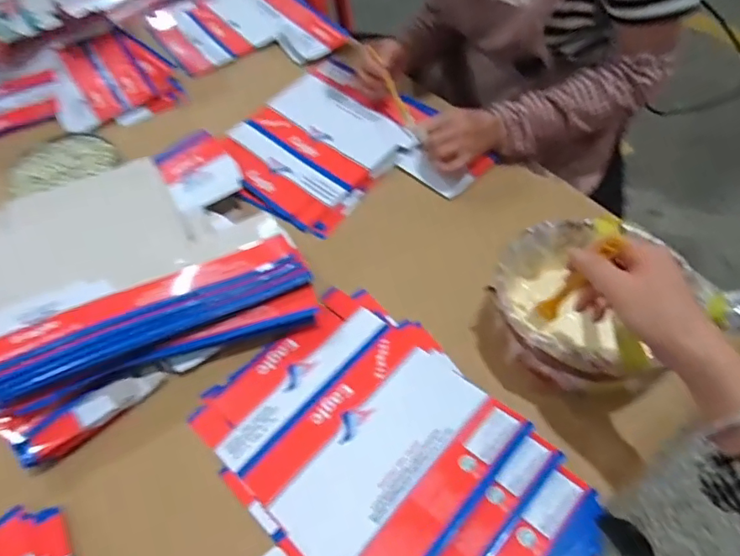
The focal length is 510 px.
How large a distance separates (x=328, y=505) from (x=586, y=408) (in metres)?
0.284

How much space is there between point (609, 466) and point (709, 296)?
0.199 m

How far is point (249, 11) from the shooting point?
3.517ft

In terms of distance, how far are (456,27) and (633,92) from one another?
344 mm

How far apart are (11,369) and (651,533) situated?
4.093ft

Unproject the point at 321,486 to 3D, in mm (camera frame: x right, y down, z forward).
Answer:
(-49, 210, 511)

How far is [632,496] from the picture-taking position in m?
1.171

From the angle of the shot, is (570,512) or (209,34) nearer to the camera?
(570,512)

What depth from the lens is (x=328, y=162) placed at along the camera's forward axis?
78.1 centimetres

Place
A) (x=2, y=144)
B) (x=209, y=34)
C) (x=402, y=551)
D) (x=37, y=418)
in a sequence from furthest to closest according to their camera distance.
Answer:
(x=209, y=34), (x=2, y=144), (x=37, y=418), (x=402, y=551)

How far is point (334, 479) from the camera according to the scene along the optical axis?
0.514 m

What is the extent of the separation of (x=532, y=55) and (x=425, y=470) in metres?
0.623

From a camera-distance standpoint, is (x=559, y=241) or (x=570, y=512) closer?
(x=570, y=512)

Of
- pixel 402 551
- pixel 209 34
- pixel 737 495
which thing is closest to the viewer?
pixel 737 495

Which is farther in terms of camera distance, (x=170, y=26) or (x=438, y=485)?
(x=170, y=26)

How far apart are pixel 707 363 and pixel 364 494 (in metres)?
0.321

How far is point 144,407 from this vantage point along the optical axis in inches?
22.64

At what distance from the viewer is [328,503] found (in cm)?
50.0

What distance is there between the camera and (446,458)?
0.498 metres

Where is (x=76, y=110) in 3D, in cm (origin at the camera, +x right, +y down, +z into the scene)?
(-51.9, -29.6, 89.2)

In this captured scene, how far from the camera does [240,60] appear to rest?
98.0 centimetres

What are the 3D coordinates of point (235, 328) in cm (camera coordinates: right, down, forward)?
(-16.3, 6.2, 61.7)

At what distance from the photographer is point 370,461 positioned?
520 mm
